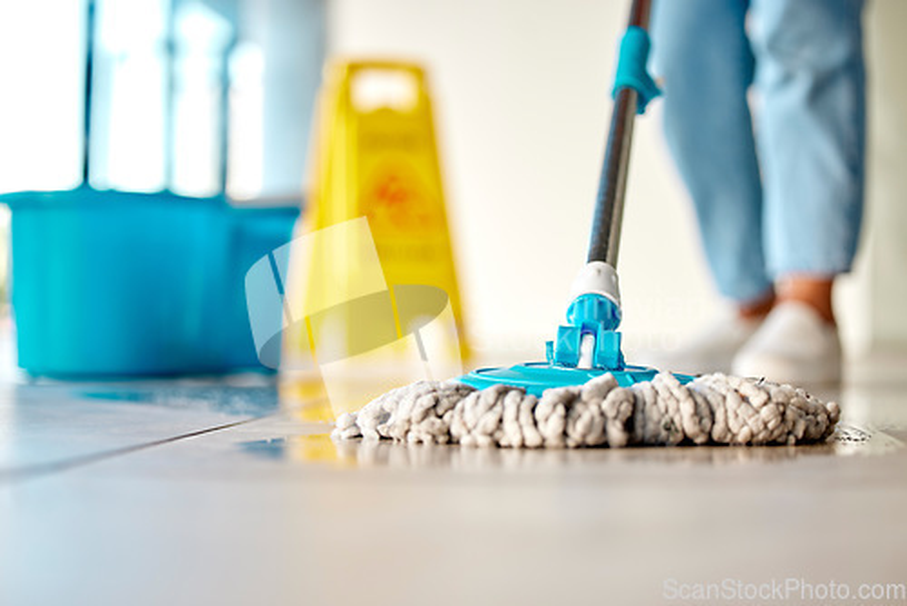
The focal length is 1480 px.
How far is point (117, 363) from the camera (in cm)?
160.2
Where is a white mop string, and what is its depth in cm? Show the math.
Pixel: (595, 416)
Opposite edges: (338, 420), (838, 412)
Size in the image = √((838 - 338)² + (420 - 412)²) = 500 px
True size ≈ 33.3 cm
Distance from the camera = focal length · true size / size in the image = 1480 · 33.3 / 500 = 98.6 cm
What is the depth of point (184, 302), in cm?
164.9
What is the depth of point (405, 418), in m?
0.99
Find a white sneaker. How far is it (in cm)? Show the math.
Pixel: (708, 347)
Opposite edges: (653, 367), (760, 323)
Size in the image = √((760 - 653)² + (367 - 323)²) = 116 px
True size ≈ 13.1 cm
Distance from the camera = focal length · true size / size in the image = 1480 · 13.1 / 116 = 167.1 cm
